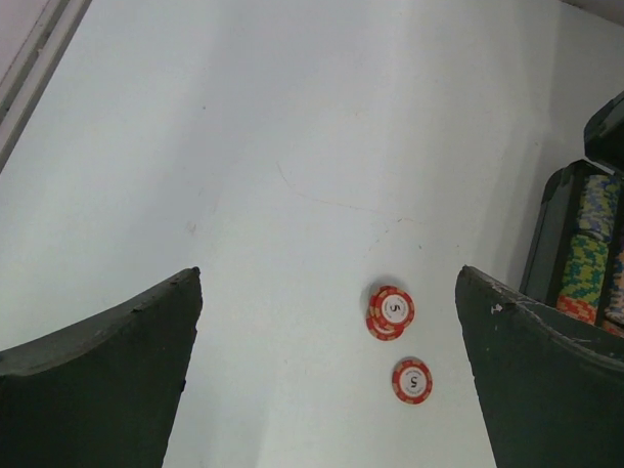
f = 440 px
[request] Jaw opening for the red-white chip at (x=410, y=375) in m?
[reply] 0.040
[request] Distance of the red-white chip at (x=410, y=375) from the lens in m?
[reply] 0.415
